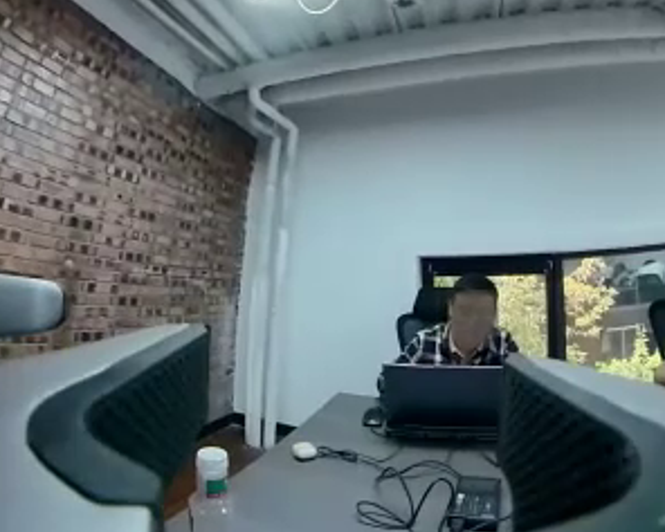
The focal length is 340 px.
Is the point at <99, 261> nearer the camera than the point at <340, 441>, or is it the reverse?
the point at <340, 441>

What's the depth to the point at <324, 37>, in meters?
approx. 2.01 m

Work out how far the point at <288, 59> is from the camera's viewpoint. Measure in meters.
approx. 1.70 m

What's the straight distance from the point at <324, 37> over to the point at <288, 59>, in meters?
approx. 0.56 m

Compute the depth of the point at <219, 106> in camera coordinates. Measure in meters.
approx. 2.06 m

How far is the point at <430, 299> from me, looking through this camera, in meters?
approx. 1.84 m

